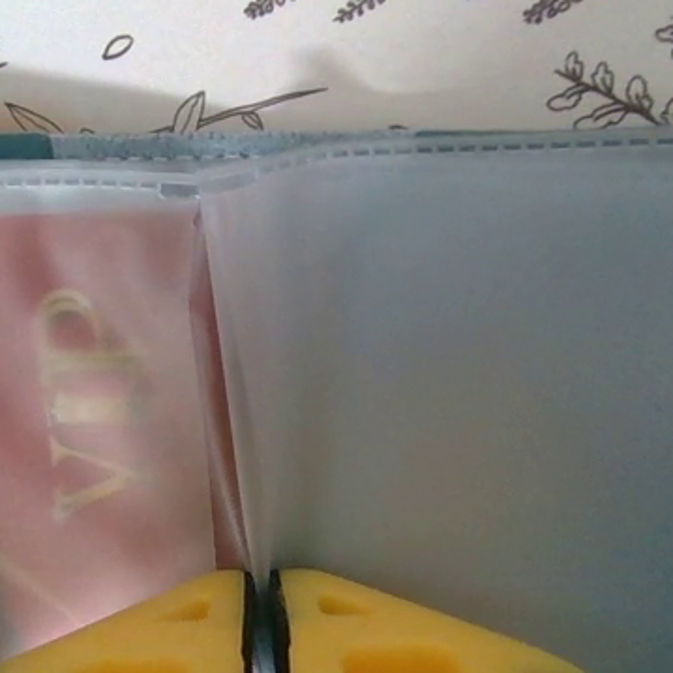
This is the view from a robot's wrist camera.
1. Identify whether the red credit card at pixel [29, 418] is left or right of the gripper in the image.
left
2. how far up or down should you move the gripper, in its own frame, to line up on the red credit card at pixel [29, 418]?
up: 2.3 cm
